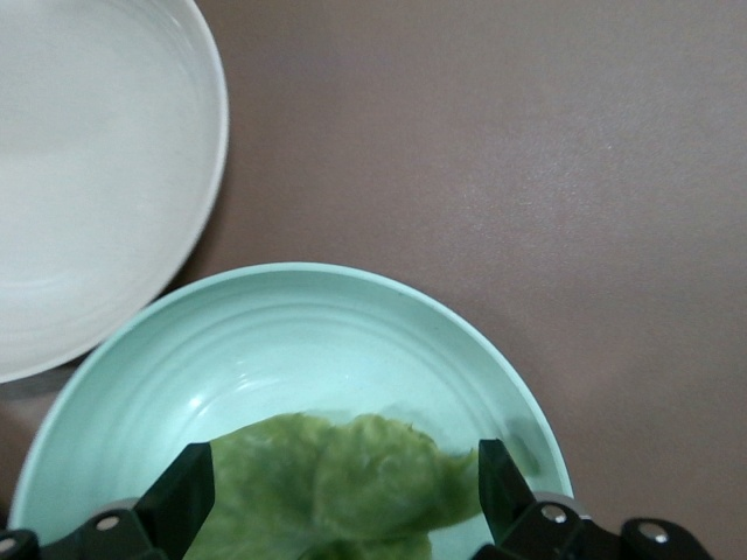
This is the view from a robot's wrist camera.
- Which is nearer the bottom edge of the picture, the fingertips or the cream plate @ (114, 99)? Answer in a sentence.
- The fingertips are nearer the bottom of the picture than the cream plate @ (114, 99).
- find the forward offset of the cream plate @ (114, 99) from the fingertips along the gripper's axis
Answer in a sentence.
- The gripper's remaining advance to be level with the cream plate @ (114, 99) is 4.7 cm.
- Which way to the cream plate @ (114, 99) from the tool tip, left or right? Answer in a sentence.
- To bring the tool in line with the cream plate @ (114, 99), nudge it left.
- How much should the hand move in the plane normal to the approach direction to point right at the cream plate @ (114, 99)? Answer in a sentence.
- To center the cream plate @ (114, 99) on the tool axis, the gripper moves 10.2 cm to the left and 13.4 cm up.
